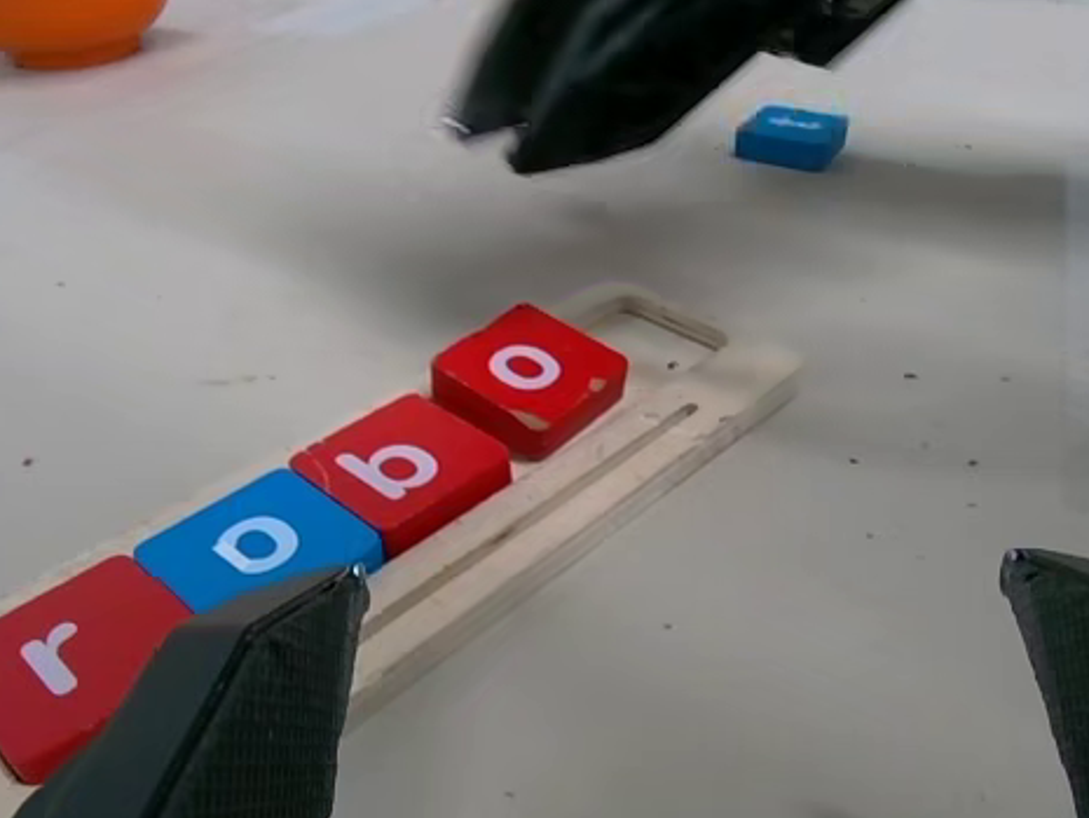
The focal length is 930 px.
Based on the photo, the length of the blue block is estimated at 0.037m.
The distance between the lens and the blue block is 0.309m.
